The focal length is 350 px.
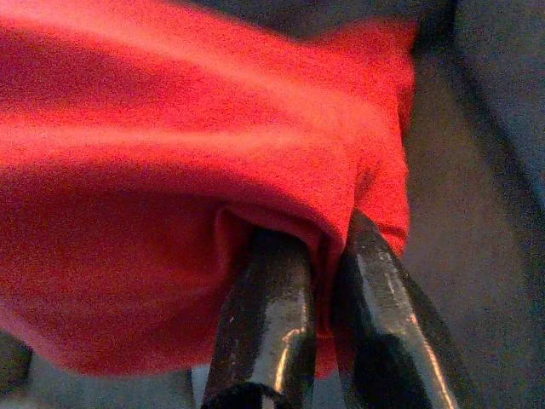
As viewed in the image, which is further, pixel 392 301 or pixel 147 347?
pixel 147 347

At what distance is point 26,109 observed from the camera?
0.081 metres

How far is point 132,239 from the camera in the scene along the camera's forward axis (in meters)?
0.076

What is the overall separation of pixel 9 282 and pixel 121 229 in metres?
0.024

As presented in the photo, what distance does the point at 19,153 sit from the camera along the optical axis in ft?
0.219

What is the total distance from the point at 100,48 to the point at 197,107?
29mm

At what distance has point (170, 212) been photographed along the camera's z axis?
0.074 m

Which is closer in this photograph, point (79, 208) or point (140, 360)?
point (79, 208)

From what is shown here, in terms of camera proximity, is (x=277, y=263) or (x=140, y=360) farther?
(x=140, y=360)

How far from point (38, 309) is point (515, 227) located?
1.117 ft

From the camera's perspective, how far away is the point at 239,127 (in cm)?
8.4

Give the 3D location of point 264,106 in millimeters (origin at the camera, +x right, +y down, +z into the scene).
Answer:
(-2, -24, 90)

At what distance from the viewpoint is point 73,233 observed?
0.237 feet

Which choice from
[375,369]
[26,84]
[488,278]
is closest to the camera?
[375,369]

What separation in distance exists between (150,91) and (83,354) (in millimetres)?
69

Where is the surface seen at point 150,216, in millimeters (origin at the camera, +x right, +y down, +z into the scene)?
(-27, 4, 75)

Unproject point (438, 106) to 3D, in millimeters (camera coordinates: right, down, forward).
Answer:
(189, -106, 387)

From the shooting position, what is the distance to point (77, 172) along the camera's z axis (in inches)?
2.56

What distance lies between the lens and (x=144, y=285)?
78 millimetres

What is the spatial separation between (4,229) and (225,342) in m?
0.050

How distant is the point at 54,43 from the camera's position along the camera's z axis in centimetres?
8.5

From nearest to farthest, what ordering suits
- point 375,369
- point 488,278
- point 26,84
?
point 375,369
point 26,84
point 488,278

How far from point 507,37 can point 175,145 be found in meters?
0.372
